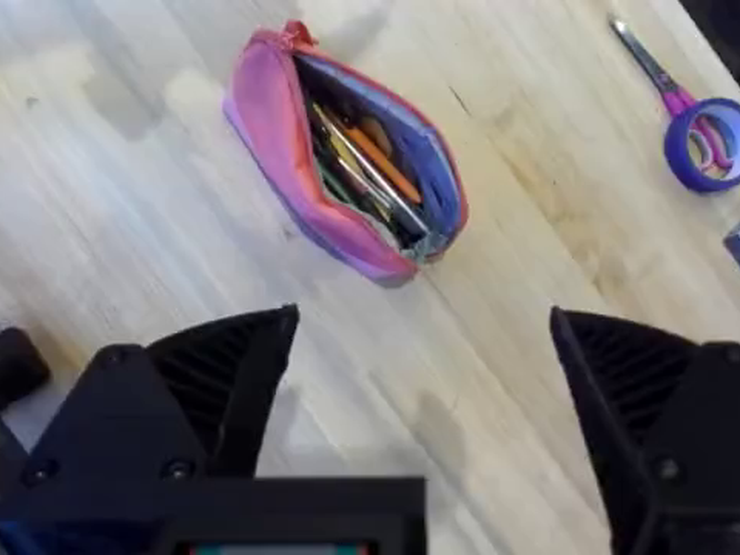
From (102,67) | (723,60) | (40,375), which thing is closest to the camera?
(40,375)

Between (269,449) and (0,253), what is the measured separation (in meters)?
0.244

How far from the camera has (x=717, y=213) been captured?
57.6 centimetres

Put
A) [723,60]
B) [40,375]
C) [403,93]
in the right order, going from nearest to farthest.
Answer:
1. [40,375]
2. [403,93]
3. [723,60]

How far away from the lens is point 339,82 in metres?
0.417

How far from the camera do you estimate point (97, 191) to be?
1.498 feet

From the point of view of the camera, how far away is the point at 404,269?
0.447 metres

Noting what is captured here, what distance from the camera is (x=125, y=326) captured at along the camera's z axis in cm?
44.5

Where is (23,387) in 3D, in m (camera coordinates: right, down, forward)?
(-0.240, 0.077, 0.417)

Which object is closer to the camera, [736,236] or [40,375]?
[40,375]

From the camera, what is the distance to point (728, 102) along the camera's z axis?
55.8 cm

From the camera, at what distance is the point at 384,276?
484mm

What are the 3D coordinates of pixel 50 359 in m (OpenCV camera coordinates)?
(-0.231, 0.060, 0.431)

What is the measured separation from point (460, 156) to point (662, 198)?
22.5cm

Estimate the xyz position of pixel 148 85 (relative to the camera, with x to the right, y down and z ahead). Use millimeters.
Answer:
(-180, -158, 478)

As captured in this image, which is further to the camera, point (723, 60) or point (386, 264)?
point (723, 60)

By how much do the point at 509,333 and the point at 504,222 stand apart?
105 mm

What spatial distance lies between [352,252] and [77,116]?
0.240 metres

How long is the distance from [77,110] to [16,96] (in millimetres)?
43

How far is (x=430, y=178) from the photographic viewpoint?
44.1 centimetres

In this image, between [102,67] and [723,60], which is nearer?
[102,67]

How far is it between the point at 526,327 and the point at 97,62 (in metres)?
0.426

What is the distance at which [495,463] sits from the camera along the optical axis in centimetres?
48.4
